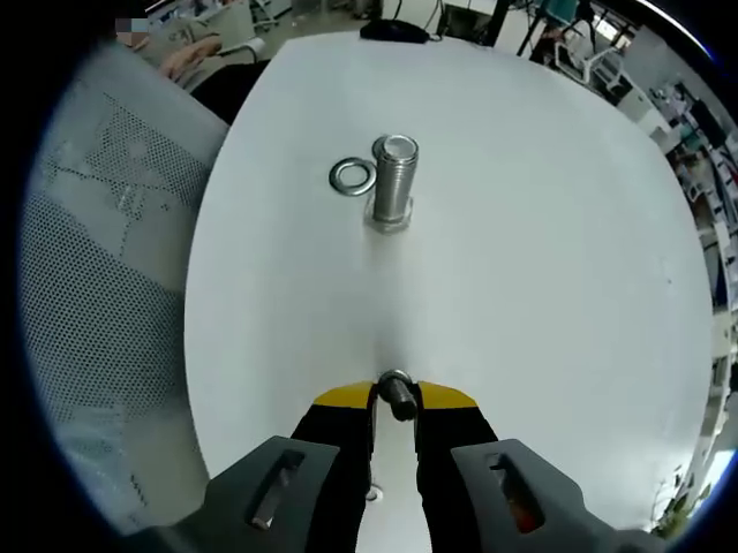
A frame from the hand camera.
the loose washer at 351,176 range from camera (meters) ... 0.172
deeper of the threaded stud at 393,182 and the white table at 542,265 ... white table
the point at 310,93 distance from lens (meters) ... 0.203
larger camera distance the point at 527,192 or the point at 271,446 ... point at 527,192
